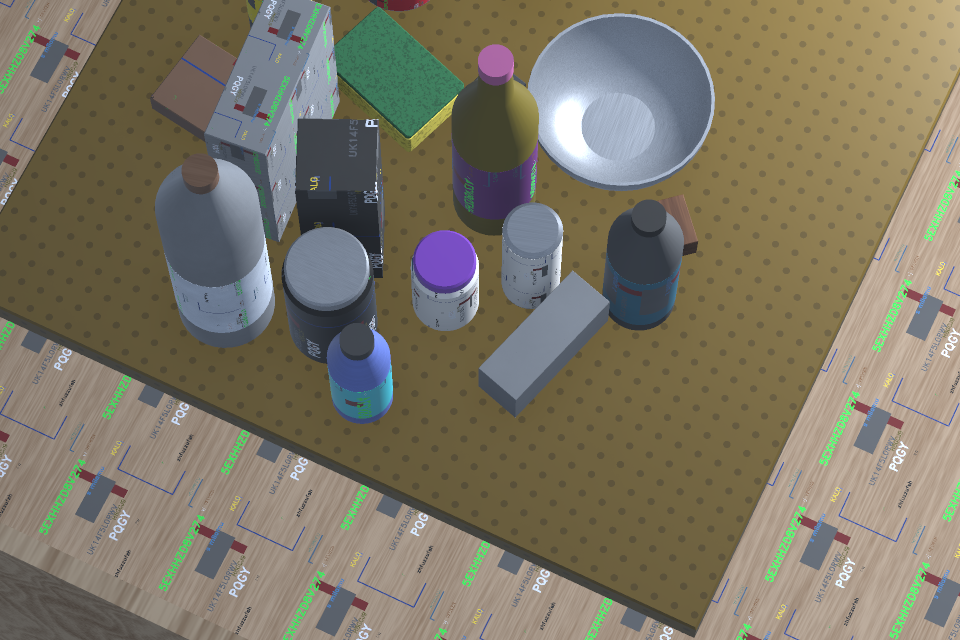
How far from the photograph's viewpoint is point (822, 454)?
12.580 feet

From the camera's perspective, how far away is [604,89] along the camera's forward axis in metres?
3.082

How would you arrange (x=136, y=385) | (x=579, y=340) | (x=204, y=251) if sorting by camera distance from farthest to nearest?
(x=136, y=385)
(x=579, y=340)
(x=204, y=251)

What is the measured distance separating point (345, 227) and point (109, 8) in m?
1.207

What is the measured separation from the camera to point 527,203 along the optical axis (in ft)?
9.538

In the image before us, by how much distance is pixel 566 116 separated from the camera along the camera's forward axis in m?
3.070

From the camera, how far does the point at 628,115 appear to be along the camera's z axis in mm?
3074

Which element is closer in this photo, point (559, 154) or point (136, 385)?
point (559, 154)

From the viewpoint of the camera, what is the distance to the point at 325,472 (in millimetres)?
3827

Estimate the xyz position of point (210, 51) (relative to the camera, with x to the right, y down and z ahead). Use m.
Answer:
(-0.249, -0.249, 3.073)

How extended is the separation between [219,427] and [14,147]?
43.4cm

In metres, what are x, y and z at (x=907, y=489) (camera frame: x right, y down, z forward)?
(0.492, 0.195, 3.820)

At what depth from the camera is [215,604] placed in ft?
12.377

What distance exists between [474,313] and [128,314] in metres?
0.314

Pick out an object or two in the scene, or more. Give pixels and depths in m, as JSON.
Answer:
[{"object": "sponge", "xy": [395, 79], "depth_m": 3.050}, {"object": "bowl", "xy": [621, 101], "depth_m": 3.079}]

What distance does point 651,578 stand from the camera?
2926 mm

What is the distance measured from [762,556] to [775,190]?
2.746 ft

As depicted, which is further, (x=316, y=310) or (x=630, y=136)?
(x=630, y=136)
